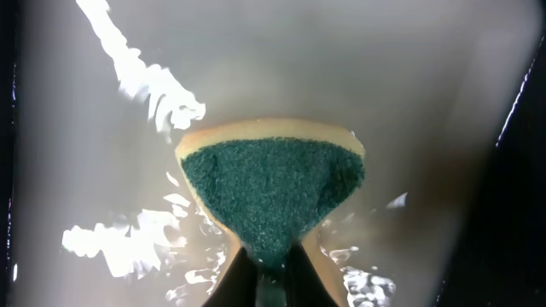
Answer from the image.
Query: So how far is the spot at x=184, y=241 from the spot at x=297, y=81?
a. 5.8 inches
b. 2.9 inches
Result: b.
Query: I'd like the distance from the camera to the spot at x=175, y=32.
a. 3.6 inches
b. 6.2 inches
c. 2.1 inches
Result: a.
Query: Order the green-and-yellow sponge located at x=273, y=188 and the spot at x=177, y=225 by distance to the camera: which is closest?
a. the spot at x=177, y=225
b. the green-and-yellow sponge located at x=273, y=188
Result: b.
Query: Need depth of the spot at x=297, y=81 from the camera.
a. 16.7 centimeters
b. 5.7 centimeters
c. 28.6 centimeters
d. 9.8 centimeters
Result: d.
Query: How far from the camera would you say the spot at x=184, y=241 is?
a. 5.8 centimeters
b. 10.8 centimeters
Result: b.
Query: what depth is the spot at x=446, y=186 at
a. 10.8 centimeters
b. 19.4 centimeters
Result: a.
